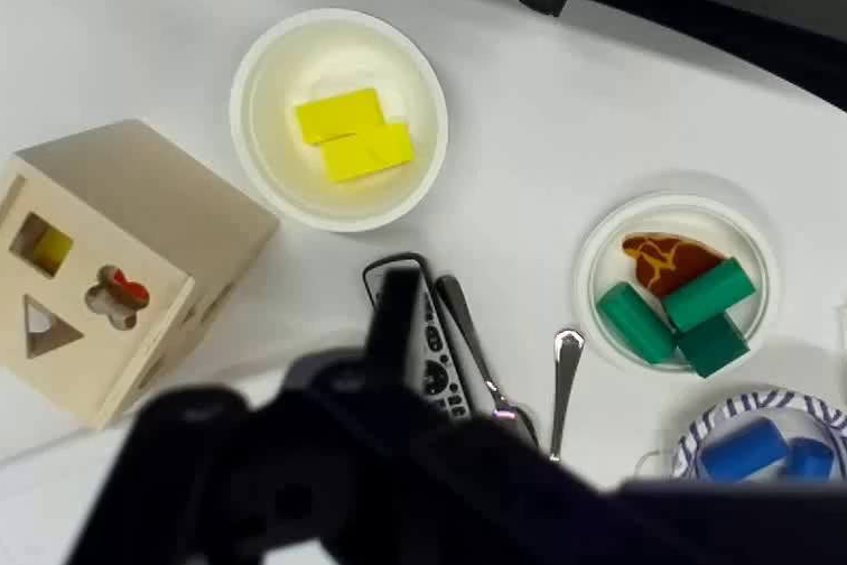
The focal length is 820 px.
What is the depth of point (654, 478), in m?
0.664
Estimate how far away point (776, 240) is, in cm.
60.3
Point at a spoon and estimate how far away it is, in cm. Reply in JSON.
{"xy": [568, 343], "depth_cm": 64.1}
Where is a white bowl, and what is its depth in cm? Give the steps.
Position in the image: (329, 52)
Edges: (338, 9), (338, 231)
Apparent span = 231 − 9 = 222 px
Real span ≈ 15.2 cm
Distance = focal length × real span ÷ apparent span = 820 × 15.2 ÷ 222 = 56.1 cm
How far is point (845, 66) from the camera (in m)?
1.420
